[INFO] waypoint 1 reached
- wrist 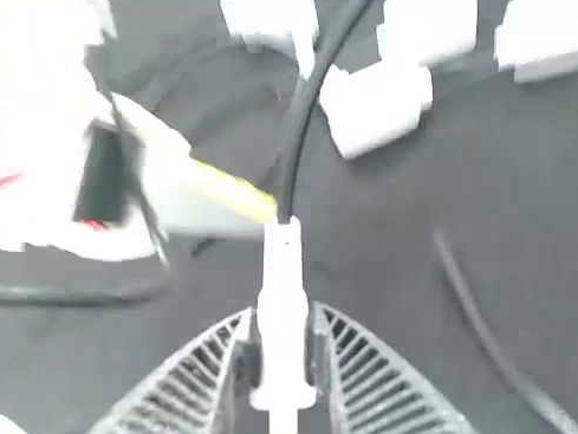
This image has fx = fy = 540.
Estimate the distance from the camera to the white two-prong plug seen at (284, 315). 12.4 cm
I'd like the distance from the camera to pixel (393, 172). 28.2 cm
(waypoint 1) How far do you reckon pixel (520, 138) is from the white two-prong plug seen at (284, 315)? 20.6 cm
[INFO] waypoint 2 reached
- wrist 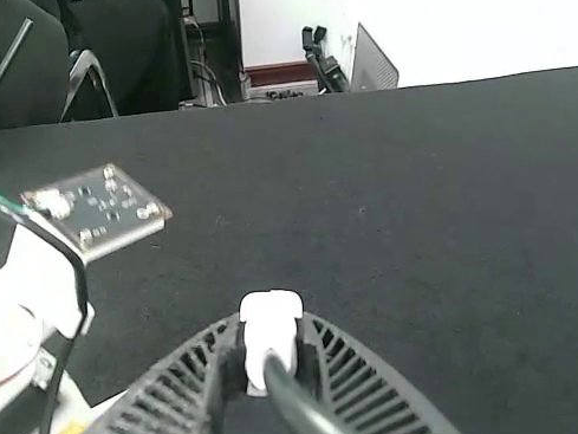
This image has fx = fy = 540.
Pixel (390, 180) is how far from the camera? 38.3 cm
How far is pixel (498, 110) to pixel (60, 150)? 34.7 cm
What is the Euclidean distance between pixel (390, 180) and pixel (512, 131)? 11.1 cm
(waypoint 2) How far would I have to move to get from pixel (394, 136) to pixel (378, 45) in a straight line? 88.1 cm
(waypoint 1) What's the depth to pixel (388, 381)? 10.0 cm
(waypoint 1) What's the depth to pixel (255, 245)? 27.5 cm
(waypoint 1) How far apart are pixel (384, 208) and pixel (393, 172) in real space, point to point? 2.2 cm
